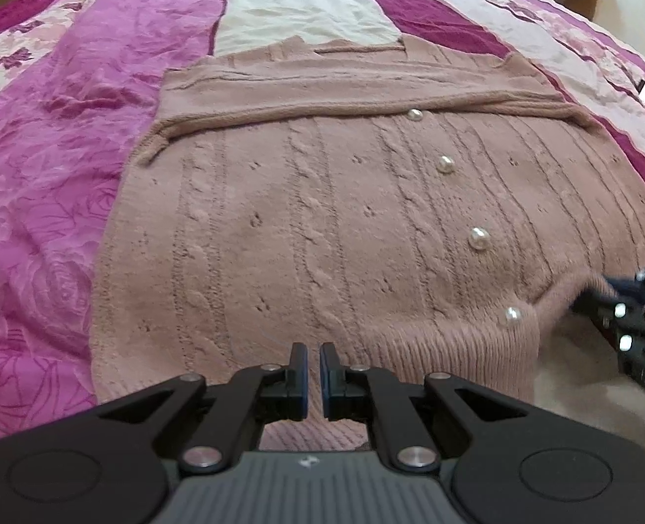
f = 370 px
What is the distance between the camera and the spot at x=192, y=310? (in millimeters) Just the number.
180
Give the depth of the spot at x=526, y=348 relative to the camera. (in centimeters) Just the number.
18.4
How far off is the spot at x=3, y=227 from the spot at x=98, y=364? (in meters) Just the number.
0.170
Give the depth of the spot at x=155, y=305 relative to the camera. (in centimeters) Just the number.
17.9
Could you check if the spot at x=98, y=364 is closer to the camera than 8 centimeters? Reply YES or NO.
NO
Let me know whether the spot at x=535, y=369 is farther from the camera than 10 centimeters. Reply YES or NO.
YES
